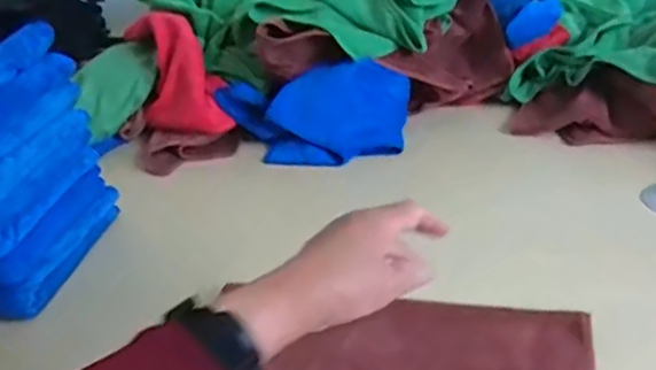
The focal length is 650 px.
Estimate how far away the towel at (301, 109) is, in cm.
86.9
